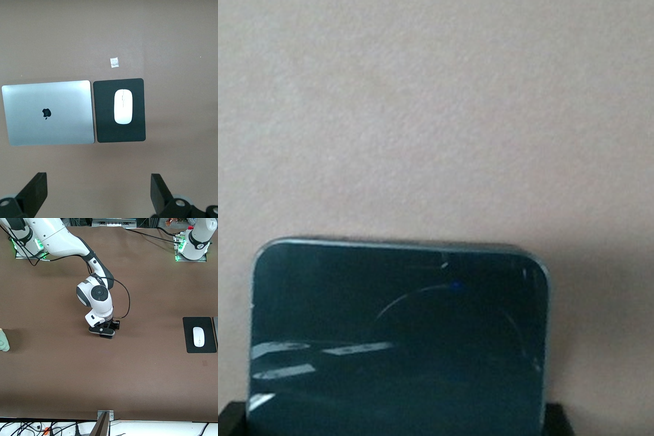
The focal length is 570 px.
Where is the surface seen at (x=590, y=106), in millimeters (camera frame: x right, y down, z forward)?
(40, -29, 148)

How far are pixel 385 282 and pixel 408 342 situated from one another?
0.02 metres

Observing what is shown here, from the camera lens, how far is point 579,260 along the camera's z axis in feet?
0.49

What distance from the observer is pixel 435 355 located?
0.14 metres

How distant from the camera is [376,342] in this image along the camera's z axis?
0.455 ft

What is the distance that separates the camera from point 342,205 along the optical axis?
0.15 m

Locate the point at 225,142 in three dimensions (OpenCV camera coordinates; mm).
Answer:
(-58, -21, 157)

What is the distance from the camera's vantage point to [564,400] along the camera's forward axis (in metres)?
0.15

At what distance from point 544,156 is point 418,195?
34 millimetres

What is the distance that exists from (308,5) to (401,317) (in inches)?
3.44

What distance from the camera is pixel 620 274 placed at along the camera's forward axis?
14.8 centimetres

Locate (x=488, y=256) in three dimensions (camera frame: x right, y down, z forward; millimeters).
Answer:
(13, 9, 138)

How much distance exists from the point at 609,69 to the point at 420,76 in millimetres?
49

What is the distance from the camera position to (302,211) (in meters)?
0.15

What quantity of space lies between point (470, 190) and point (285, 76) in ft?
0.20

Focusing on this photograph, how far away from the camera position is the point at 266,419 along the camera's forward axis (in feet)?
0.46

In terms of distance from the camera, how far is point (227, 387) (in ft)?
0.52

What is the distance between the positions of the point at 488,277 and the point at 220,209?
77 millimetres
